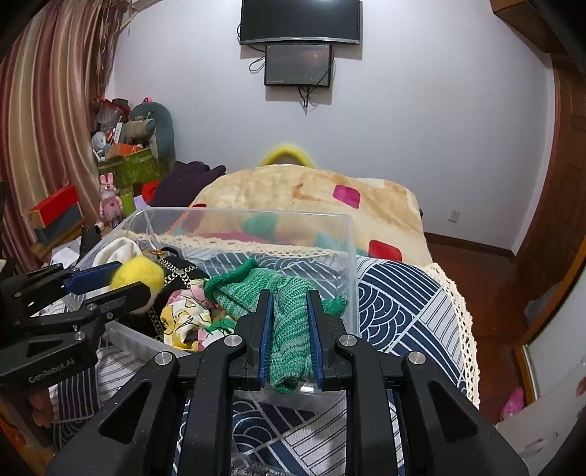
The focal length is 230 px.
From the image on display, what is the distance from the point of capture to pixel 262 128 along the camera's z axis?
1.349 m

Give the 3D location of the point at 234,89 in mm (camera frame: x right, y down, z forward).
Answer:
(-339, -1016, 1218)

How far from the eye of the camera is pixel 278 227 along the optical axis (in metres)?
0.237

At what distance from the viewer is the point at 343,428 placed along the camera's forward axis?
0.375 feet

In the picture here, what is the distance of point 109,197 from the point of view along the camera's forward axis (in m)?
0.802

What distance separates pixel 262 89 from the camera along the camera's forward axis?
119.4cm

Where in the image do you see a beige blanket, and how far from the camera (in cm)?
[330, 205], 59.6 cm

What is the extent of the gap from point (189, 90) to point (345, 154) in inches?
47.36

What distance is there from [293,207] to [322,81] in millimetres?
964

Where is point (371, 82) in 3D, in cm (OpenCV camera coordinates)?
(50.9, -96.2, 103.3)

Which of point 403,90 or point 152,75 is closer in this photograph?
point 403,90

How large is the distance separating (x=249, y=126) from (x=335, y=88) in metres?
0.615

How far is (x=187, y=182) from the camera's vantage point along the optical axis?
726 millimetres

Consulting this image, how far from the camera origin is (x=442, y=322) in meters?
0.166

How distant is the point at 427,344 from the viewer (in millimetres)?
147

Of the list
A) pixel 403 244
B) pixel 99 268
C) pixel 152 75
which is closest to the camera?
pixel 99 268

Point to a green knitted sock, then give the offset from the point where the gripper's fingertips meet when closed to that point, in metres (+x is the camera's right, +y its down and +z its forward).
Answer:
(286, 315), offset (-0.001, -0.001, -0.022)

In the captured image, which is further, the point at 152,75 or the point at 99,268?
the point at 152,75

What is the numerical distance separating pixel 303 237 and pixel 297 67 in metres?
1.277
